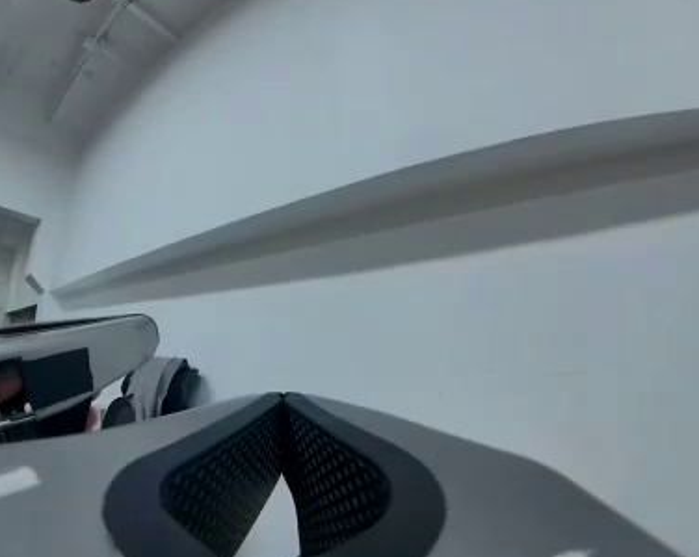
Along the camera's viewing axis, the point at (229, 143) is 846 millimetres out.
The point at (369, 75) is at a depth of 675 millimetres.
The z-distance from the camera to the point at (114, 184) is 1250 millimetres.
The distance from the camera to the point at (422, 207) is 741 millimetres.
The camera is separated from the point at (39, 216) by 1539 millimetres.
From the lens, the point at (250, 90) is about 872 millimetres away.
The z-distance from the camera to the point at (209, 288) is 974 millimetres.
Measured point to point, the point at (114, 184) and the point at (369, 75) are 1561 millimetres apart.
